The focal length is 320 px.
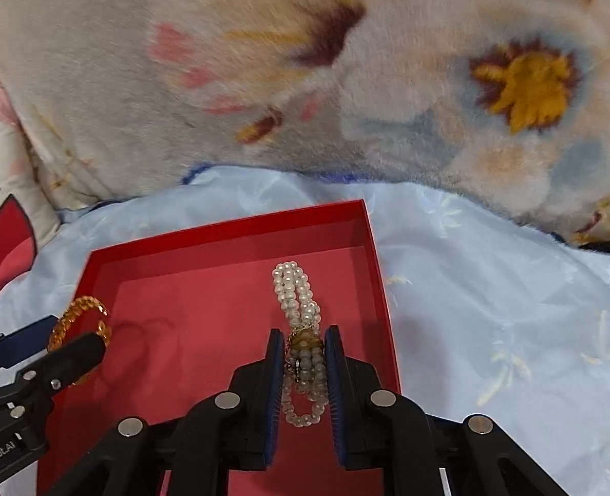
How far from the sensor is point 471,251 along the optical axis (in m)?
0.203

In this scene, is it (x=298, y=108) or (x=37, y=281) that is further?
(x=37, y=281)

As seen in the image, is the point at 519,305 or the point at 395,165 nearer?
the point at 519,305

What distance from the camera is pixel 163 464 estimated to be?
0.057m

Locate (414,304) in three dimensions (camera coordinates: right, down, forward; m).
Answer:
(0.074, 0.038, 0.204)

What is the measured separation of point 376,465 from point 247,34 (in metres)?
0.222

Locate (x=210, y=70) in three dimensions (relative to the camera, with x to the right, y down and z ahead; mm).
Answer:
(-69, -131, 200)

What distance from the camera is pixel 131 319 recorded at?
24.7 cm

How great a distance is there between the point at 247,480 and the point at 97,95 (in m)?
0.352

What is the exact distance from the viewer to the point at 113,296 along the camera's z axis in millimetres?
262

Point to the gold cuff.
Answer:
(80, 319)

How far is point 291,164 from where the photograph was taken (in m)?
0.269

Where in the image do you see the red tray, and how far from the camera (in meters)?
(227, 228), 0.231 meters

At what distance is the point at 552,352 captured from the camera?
0.159 metres

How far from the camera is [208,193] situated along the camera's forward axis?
293 mm

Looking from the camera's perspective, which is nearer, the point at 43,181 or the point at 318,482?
the point at 318,482

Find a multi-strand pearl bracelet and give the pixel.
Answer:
[296,294]

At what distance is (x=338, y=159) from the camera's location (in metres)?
0.251

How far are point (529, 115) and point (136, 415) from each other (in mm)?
342

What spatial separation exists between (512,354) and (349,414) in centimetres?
16.4
